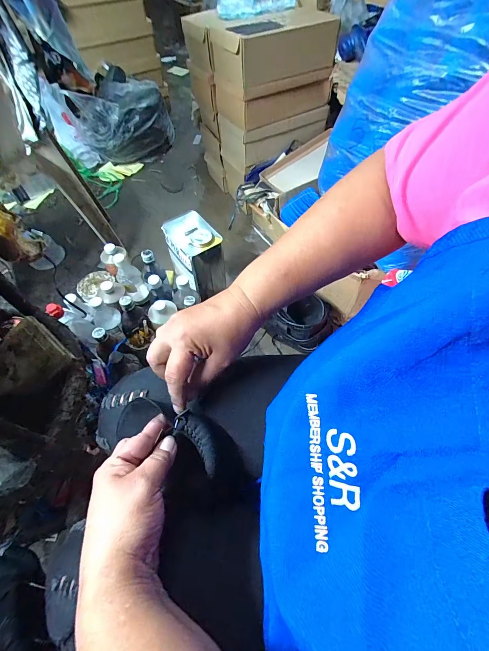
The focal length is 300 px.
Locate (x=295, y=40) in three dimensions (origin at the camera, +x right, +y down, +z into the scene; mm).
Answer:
(135, -747, 781)

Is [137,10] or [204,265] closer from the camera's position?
[204,265]

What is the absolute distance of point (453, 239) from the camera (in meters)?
0.177

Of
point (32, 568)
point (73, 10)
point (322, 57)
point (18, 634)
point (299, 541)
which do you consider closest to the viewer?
point (299, 541)

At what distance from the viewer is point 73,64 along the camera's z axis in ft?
2.087

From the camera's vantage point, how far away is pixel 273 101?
2.826 feet

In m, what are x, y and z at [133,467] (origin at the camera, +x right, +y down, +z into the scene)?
(-0.093, 0.118, 0.250)

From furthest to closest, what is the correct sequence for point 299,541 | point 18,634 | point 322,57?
1. point 322,57
2. point 18,634
3. point 299,541

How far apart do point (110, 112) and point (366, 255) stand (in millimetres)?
1358

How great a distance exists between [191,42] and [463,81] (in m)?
0.815

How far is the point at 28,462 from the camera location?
0.404 meters

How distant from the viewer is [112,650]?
6.44 inches

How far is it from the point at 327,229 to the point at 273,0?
1118 millimetres

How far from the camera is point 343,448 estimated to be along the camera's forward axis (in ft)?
0.559

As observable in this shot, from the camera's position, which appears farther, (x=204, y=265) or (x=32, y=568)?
(x=204, y=265)

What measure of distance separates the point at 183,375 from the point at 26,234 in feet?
1.073

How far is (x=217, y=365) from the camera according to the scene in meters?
0.290

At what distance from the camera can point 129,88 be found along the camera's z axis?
1.211 m

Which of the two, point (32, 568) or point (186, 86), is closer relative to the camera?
point (32, 568)

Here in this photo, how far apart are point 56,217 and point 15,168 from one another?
20.28 inches

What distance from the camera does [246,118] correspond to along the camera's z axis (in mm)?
868

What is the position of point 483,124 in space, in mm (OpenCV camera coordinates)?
(152, -128, 190)

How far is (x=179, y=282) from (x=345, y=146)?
20.15 inches
